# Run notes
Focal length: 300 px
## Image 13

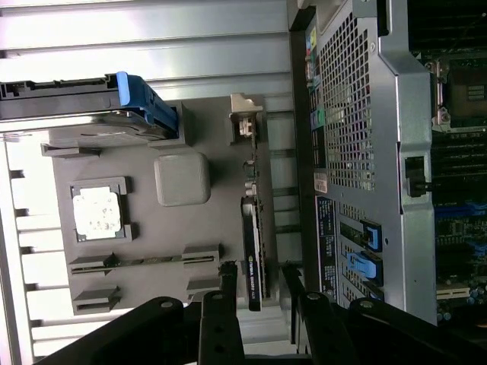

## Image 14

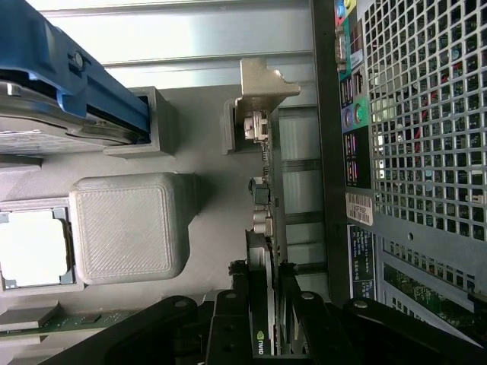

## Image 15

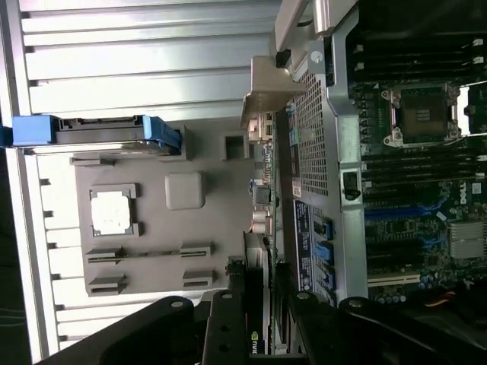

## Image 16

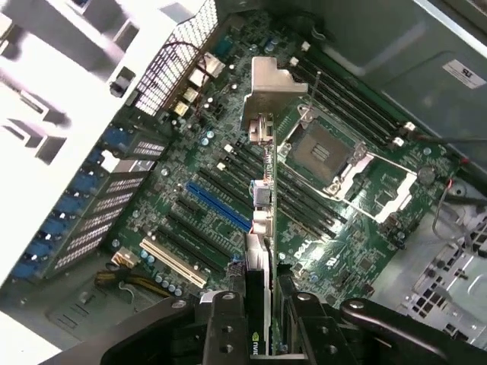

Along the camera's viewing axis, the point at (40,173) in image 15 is 36.2 centimeters out.
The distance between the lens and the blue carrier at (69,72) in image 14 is 8.4 centimeters.
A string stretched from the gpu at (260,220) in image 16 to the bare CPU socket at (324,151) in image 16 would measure 20.9 centimeters.
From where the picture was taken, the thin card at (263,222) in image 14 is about 15.0 centimeters away.
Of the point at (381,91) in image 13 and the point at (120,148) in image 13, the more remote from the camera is the point at (120,148) in image 13.
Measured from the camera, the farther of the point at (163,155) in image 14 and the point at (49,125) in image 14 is the point at (163,155) in image 14.
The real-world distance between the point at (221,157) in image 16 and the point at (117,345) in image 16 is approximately 25.2 centimeters.
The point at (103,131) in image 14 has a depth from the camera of 13.3 centimeters.
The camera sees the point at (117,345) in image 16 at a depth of 7.9 centimeters.
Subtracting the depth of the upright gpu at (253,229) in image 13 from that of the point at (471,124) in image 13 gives 6.0 centimeters.
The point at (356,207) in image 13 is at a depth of 20.2 centimeters.
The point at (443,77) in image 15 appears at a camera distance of 35.8 centimeters.
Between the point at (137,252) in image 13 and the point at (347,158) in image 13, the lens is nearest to the point at (347,158) in image 13.
